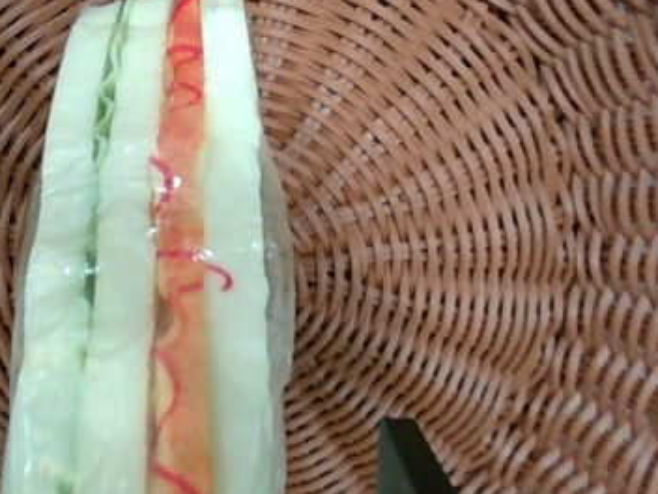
How far ahead of the fingertips, in the direction they point, is the basket at 518,169? Use cm. Leave out the unit.
6.1
To aim at the sandwich at 154,337, where should the TCP go, across and up or down? Use cm.
0.1 to the left and 3.0 up
Shift the hand to face the basket at 518,169: how much over and up or down? Use cm.
10.0 to the right and 5.1 up
